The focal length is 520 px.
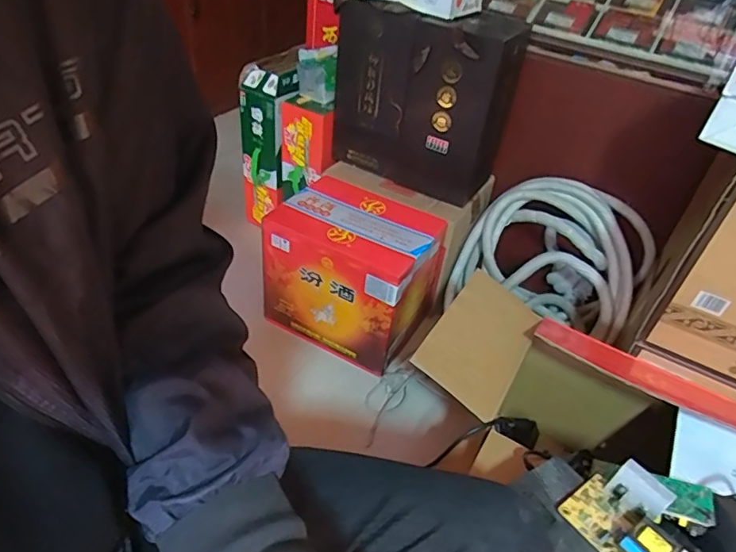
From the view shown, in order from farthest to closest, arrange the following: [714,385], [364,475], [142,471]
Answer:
[714,385]
[364,475]
[142,471]

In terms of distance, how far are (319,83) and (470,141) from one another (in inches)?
15.06

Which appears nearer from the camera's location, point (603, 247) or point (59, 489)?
point (59, 489)

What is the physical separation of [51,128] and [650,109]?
109.6cm

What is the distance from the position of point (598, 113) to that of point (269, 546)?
112.0 centimetres

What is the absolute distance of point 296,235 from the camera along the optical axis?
3.473ft

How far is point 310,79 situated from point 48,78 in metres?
1.093

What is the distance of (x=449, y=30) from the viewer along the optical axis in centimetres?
97.8

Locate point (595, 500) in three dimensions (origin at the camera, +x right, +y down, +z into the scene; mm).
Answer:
(246, 244, 564)

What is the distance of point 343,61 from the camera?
1169 millimetres

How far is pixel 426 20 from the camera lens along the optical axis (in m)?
1.021

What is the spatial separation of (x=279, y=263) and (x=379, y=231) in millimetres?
229

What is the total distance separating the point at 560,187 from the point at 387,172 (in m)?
0.389

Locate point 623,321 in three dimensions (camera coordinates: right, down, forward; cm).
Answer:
(56.0, 10.1, 115.3)

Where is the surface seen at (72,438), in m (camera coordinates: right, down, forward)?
(-0.168, 0.092, 0.292)

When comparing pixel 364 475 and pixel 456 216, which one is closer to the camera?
pixel 364 475

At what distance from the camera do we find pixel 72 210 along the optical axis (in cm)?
22.4

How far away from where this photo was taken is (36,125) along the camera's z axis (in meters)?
0.202

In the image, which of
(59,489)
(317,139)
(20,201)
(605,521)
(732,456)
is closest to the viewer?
(20,201)

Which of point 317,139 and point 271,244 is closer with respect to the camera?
point 271,244

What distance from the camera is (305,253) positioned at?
106.7 cm

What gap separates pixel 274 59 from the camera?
1317 mm

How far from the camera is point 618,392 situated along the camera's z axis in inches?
35.61
